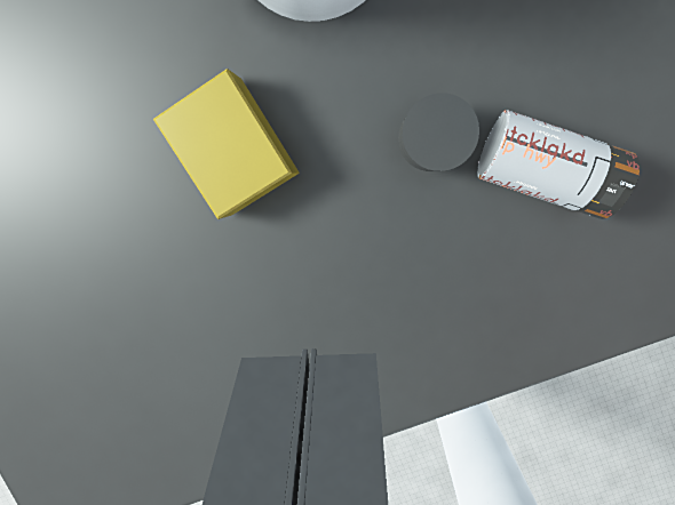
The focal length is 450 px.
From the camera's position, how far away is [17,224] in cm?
24.9

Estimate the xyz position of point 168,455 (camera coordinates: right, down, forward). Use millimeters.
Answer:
(-99, 119, 267)

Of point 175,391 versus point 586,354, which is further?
point 175,391

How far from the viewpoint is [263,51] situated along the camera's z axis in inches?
8.75

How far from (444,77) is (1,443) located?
329mm

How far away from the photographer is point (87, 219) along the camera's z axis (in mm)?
245

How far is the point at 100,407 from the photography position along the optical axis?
0.265 metres

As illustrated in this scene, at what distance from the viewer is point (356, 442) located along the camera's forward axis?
0.072 m

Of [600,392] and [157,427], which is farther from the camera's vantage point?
[600,392]

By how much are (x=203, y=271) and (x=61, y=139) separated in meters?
0.101

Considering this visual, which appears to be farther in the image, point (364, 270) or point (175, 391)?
point (175, 391)

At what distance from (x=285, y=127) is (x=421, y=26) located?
83 millimetres

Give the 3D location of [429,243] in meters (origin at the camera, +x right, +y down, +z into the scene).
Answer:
(0.049, -0.005, 0.233)

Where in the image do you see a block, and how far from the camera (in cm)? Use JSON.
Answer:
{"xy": [225, 144], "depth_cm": 20.8}

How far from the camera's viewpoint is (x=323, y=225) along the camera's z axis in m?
0.236

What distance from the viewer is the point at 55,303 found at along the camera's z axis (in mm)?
255

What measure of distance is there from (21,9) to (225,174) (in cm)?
14.0

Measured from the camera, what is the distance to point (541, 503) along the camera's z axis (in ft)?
3.721

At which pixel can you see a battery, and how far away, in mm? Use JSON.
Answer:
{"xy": [558, 166], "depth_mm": 190}
